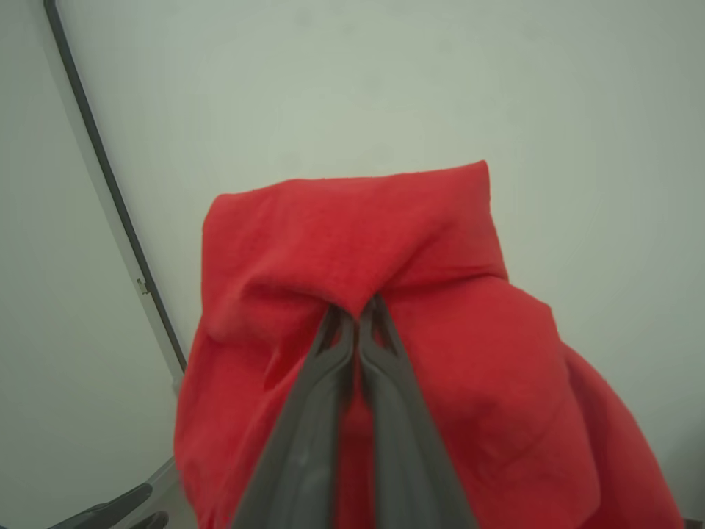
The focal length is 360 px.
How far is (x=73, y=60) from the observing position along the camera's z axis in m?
0.759

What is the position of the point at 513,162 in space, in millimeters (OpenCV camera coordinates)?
(198, -125, 433)

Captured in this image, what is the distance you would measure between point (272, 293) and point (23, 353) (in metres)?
0.788

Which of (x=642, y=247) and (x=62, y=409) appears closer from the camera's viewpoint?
(x=642, y=247)

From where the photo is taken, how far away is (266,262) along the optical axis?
106mm

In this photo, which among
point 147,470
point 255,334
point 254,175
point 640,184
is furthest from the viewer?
point 147,470

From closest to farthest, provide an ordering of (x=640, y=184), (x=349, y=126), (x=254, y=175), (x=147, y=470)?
1. (x=640, y=184)
2. (x=349, y=126)
3. (x=254, y=175)
4. (x=147, y=470)

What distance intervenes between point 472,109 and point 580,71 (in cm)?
11.7

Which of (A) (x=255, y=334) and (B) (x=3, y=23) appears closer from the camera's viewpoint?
(A) (x=255, y=334)

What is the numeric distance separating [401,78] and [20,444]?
34.09 inches

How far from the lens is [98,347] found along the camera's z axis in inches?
28.92

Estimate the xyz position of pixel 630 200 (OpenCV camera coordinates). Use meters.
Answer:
(0.314, -0.073, 0.383)

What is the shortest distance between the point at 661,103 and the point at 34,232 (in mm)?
963

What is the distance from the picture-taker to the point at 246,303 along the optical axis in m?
0.107

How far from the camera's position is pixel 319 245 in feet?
0.340

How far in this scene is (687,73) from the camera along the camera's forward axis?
32.8 cm

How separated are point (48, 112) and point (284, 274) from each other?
87.4cm

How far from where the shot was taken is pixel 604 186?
1.286 feet

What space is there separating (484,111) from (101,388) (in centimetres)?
85.8

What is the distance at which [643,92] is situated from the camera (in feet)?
1.149

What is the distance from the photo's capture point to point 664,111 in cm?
34.6

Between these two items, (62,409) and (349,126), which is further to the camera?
(62,409)

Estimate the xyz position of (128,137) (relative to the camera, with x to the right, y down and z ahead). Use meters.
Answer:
(-0.459, -0.261, 0.766)
